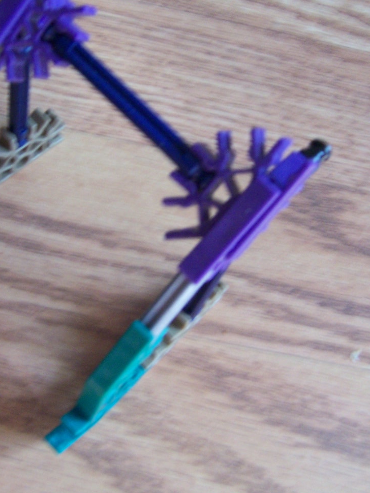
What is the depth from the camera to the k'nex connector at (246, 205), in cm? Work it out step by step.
Opposite edges: (316, 139), (196, 283)
Actual span across the line of sight: about 4.3 cm
Apparent span = sqrt((316 - 196)^2 + (283 - 139)^2) = 187 px
Focal length: about 750 px
Distance from the camera = focal length * actual span / apparent span = 750 * 4.3 / 187 = 17.2 cm
